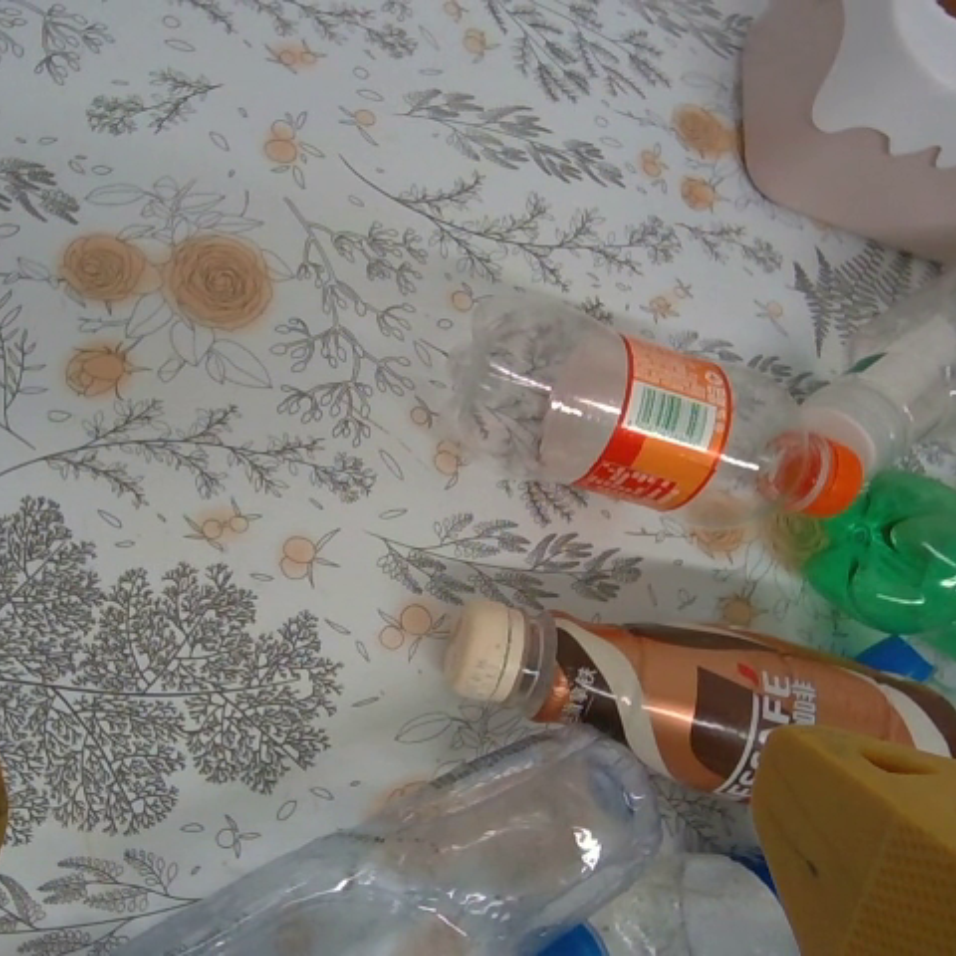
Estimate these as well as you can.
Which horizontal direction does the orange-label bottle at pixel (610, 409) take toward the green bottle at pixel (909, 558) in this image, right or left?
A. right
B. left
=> A
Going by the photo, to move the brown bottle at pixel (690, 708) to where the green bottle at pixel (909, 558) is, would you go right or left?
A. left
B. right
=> B
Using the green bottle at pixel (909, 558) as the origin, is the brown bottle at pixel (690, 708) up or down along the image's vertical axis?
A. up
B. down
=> B
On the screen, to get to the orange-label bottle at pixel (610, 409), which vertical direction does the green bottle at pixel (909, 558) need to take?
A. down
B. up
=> B
